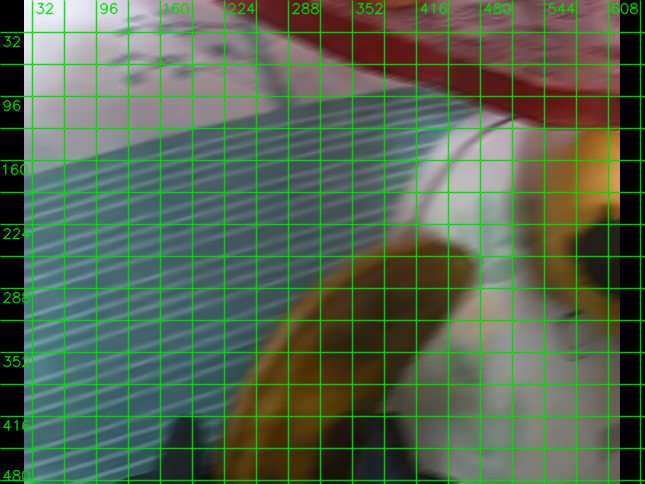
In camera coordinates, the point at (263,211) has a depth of 6.1 inches.
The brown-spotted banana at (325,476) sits 4.4 inches from the camera.
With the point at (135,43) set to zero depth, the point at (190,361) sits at -0.9 inches.
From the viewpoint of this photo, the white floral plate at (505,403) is 6.3 inches away.
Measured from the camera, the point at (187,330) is 5.5 inches away.
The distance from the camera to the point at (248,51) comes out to 6.6 inches.
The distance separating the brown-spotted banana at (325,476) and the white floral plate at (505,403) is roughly 2.9 inches.
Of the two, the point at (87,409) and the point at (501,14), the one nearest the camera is the point at (87,409).
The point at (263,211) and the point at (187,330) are 1.6 inches apart.
